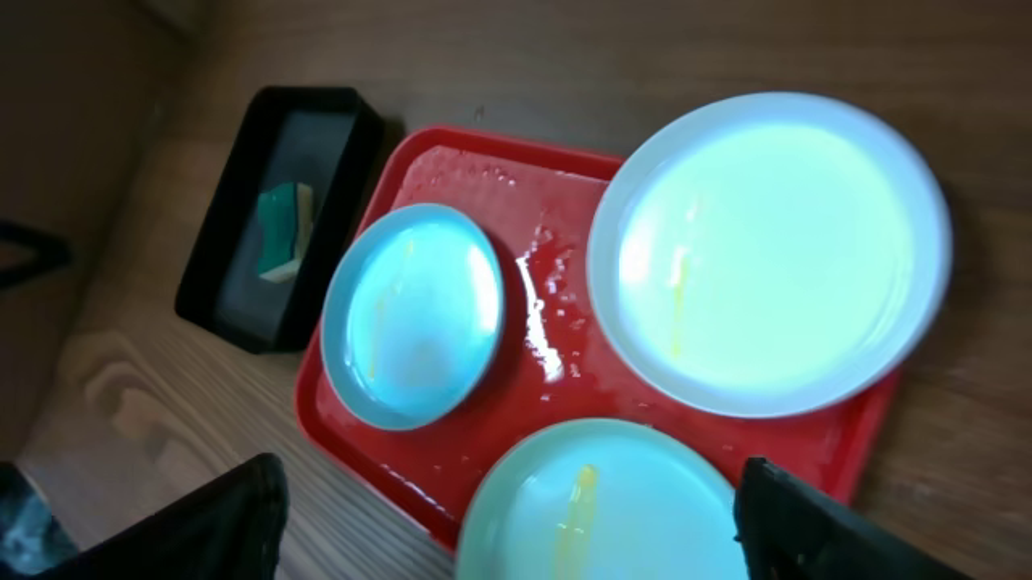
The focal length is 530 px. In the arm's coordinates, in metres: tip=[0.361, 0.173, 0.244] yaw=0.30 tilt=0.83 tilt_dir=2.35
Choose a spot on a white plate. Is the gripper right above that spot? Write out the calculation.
White plate: at (768, 244)
Spot straight below the gripper: (698, 454)
Gap right in the picture ≈ 0.049 m
Gap up in the picture ≈ 0.122 m
Picture right, in the arm's axes = (cos(yaw), sin(yaw)) = (cos(0.30), sin(0.30)) = (0.955, 0.296)
Picture up, in the arm's axes = (-sin(yaw), cos(yaw)) = (-0.296, 0.955)
Move = gap right × picture right + gap up × picture up = 0.049 × (0.955, 0.296) + 0.122 × (-0.296, 0.955) = (0.011, 0.131) m
Goal = tip + move = (0.361, 0.173) + (0.011, 0.131) = (0.372, 0.304) m
Length of the move = √(0.011² + 0.131²) = 0.131 m
Lined up (within 0.02 m)? 0.131 ≥ 0.02, so no
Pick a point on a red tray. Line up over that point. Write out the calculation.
Red tray: at (524, 186)
Spot straight below the gripper: (698, 454)
Gap right in the picture ≈ -0.118 m
Gap up in the picture ≈ 0.203 m
Picture right, in the arm's axes = (cos(yaw), sin(yaw)) = (cos(0.30), sin(0.30)) = (0.955, 0.296)
Picture up, in the arm's axes = (-sin(yaw), cos(yaw)) = (-0.296, 0.955)
Move = gap right × picture right + gap up × picture up = -0.118 × (0.955, 0.296) + 0.203 × (-0.296, 0.955) = (-0.173, 0.159) m
Goal = tip + move = (0.361, 0.173) + (-0.173, 0.159) = (0.188, 0.332) m
Length of the move = √((-0.173)² + 0.159²) = 0.235 m
Lined up before moving (within 0.02 m)? 0.235 ≥ 0.02, so no
